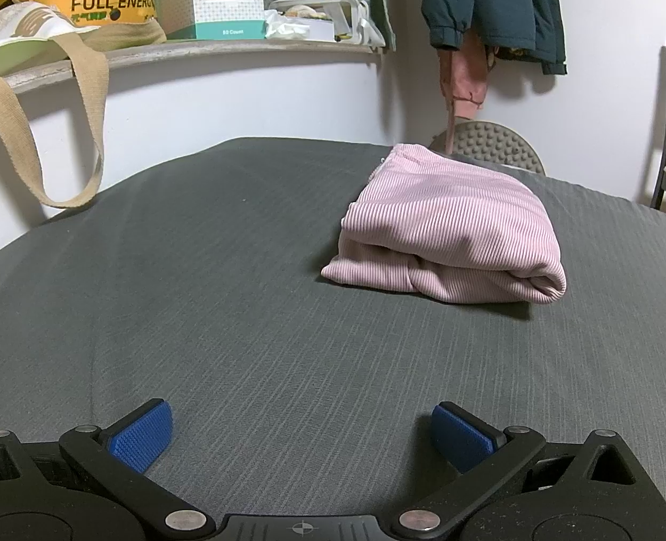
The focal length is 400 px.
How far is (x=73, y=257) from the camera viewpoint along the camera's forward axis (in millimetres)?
242

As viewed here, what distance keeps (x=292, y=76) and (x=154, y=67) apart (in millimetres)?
339

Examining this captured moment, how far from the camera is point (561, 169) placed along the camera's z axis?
1321mm

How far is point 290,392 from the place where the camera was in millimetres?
147

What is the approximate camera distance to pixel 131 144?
1.314 ft

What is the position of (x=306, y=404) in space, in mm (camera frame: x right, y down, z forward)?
(-10, 50, 142)

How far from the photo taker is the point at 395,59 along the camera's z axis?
1216 millimetres

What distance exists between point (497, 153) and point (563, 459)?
1467 millimetres

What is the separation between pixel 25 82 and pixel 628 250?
0.533 meters

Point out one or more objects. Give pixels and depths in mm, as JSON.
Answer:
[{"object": "grey-covered bench", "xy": [197, 314], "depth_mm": 188}, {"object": "pink garment", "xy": [450, 239], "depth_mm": 187}, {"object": "wall shelf", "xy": [197, 50], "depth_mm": 429}]

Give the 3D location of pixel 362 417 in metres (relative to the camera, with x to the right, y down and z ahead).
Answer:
(0.011, 0.053, 0.137)

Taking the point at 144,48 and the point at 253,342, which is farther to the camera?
the point at 144,48

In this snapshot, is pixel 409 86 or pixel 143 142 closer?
pixel 143 142

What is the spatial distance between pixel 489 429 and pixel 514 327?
0.096 meters

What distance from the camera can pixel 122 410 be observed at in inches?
5.22

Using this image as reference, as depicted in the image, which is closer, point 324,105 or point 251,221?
point 251,221

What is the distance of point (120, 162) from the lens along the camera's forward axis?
39.2cm

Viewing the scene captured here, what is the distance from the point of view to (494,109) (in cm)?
132.4
